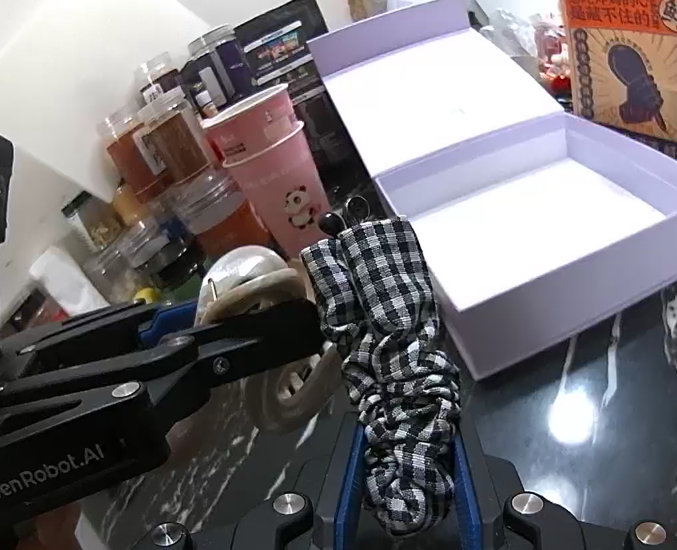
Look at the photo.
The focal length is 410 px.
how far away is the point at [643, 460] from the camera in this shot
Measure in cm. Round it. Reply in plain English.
The point at [643, 460] lies at roughly 15 cm from the camera.

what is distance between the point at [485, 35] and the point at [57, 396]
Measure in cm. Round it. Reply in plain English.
A string stretched from the point at [485, 35] to the point at [57, 396] would measure 63 cm.

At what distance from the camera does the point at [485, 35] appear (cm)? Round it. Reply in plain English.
From the viewpoint of this photo, the point at [485, 35] is 50 cm away.

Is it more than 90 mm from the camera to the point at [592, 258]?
Yes

